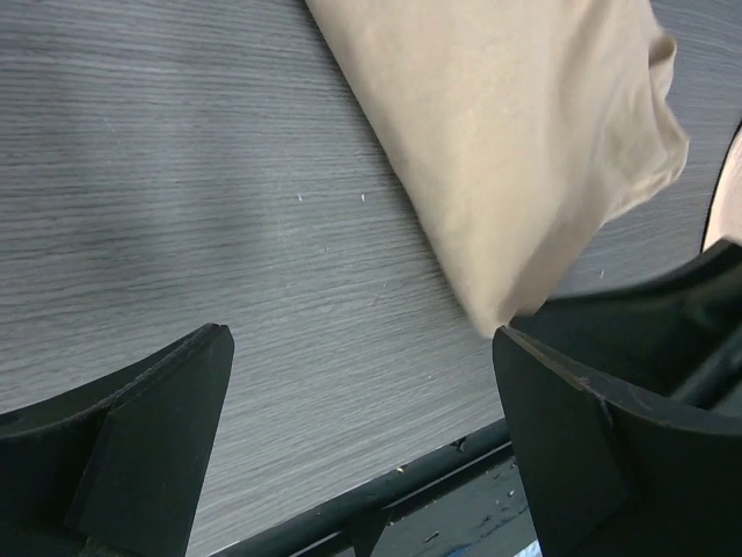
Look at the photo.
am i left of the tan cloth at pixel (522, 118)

Yep

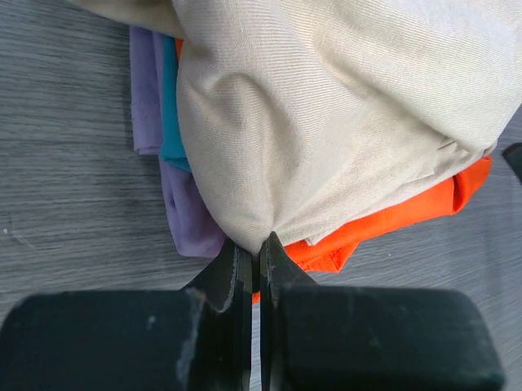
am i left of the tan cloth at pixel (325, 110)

Yep

